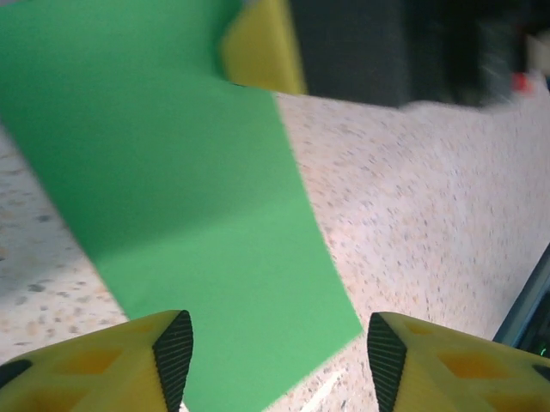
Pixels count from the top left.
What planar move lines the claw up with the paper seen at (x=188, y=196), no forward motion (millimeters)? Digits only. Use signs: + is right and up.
-44, 4
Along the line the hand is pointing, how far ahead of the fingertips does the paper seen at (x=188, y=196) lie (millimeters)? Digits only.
77
